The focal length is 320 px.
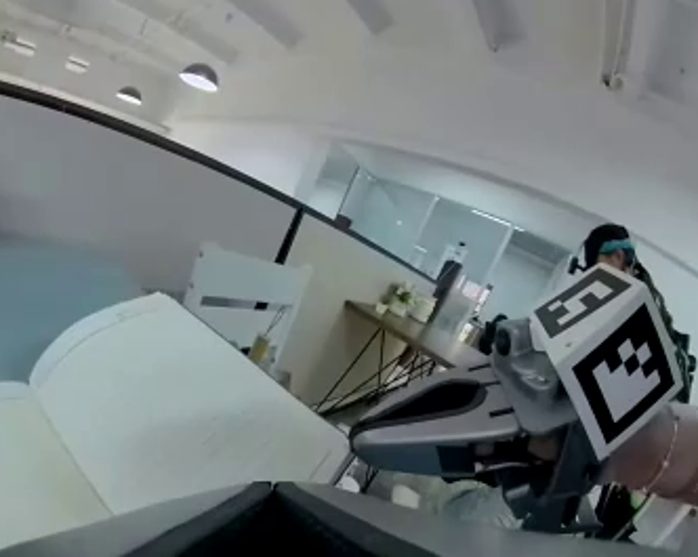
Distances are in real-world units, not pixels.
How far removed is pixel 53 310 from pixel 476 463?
1.375ft

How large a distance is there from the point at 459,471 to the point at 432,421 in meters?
0.034

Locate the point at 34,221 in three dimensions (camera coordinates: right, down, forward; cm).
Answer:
(-54.4, -12.8, 39.7)

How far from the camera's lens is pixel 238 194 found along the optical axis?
2.557ft

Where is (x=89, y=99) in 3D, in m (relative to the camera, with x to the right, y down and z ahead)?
(-3.985, -3.180, 3.879)

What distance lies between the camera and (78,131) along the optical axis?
16.58 inches

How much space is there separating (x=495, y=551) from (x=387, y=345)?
184.4cm

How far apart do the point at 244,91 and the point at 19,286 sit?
537.1 centimetres

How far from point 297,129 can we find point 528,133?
9.042ft

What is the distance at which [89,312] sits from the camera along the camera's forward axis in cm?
29.6

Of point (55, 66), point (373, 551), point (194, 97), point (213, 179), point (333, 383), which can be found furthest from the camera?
point (194, 97)

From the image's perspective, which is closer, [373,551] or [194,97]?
[373,551]

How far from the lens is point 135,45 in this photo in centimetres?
384.7

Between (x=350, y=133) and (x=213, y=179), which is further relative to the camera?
(x=350, y=133)

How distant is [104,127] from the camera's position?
45.8 centimetres

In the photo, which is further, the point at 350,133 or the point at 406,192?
the point at 406,192

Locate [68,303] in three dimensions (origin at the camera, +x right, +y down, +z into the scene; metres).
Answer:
(-0.331, 0.019, 0.286)

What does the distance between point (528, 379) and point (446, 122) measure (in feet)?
12.378

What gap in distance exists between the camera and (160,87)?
15.075ft

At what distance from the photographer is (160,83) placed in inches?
179.82

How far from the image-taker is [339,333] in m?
1.499

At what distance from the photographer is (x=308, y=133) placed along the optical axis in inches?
162.94

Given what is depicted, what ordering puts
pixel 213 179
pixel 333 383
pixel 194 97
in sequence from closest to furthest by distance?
pixel 213 179
pixel 333 383
pixel 194 97
